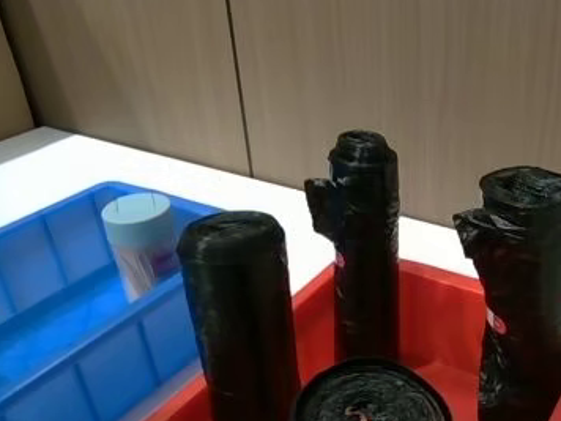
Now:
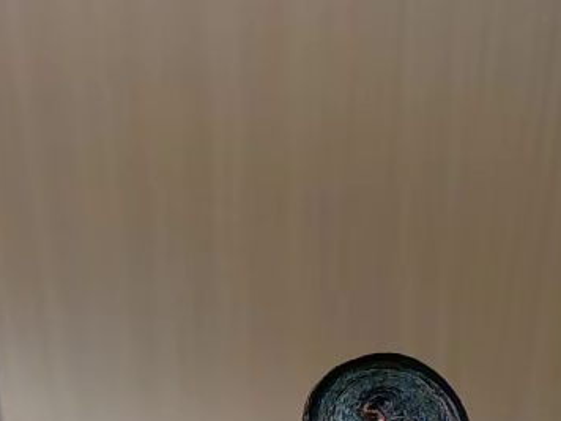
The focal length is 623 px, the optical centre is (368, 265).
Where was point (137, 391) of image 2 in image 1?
[395, 126]
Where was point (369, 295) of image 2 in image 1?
out of view
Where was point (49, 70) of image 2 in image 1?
out of view
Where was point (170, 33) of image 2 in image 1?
out of view
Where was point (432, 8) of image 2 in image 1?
out of view
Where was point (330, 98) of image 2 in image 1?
out of view
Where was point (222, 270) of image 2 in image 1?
out of view
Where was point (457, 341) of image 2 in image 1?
out of view
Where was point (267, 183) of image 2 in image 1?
out of view
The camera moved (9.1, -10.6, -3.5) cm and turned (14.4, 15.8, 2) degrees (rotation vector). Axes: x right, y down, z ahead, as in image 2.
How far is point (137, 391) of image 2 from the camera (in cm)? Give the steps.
Match in image 1: (395, 126)
Lens distortion: small
With the camera's turn undone = (395, 126) rotated by (-14.4, -15.8, -2) degrees = (219, 286)
Shift in y = 286 - 391 = -105 px
Pixels from centre = 286 - 265 = 21 px
Depth = (focal length · move down - pixels from centre · move ahead) / shift = (623 · (-10.6) - 21 · (-3.5)) / (-105) = (-6603.8 - (-73.5)) / (-105) = -6530.3 / (-105) = 62.2 cm
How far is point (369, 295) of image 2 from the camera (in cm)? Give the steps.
Match in image 1: out of view, so can't triangulate
Estimated depth ≈ 52.0 cm
